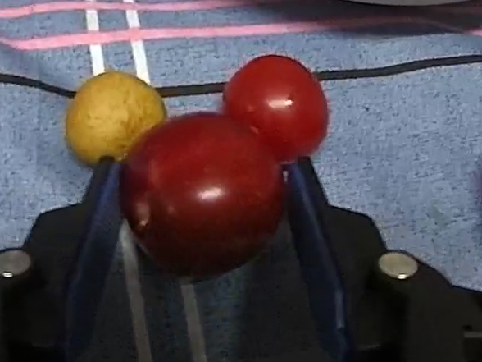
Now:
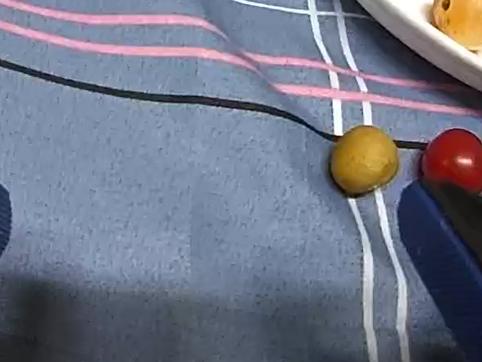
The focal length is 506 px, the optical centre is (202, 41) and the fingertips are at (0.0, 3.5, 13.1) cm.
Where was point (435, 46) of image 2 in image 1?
out of view
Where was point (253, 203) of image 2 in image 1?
out of view
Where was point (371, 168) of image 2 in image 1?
[101, 129]
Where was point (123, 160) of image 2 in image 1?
out of view
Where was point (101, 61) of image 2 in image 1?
out of view
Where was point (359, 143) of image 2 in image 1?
[86, 99]
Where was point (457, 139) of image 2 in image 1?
[268, 69]
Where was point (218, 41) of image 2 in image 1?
out of view
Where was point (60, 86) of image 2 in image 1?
out of view
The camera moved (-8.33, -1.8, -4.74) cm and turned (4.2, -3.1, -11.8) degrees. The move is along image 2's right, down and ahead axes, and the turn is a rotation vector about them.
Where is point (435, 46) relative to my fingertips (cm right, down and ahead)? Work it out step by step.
In image 1: out of view, so can't triangulate
Depth by eye ~ 19.8 cm
Right of the camera ~ 9.9 cm
Down from the camera ~ 0.2 cm
From the fingertips = (right, down, depth) - fingertips = (9.9, 0.2, 19.8) - (0.0, 3.5, 13.1) = (9.9, -3.3, 6.7) cm
If I closed now, would that point be between the fingertips? no
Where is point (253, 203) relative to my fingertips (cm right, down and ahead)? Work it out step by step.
In image 1: out of view, so can't triangulate
Depth by eye ~ 17.3 cm
Right of the camera ~ 1.8 cm
Down from the camera ~ 5.8 cm
From the fingertips = (right, down, depth) - fingertips = (1.8, 5.8, 17.3) - (0.0, 3.5, 13.1) = (1.8, 2.3, 4.2) cm
If I closed now, would that point be between the fingertips? no
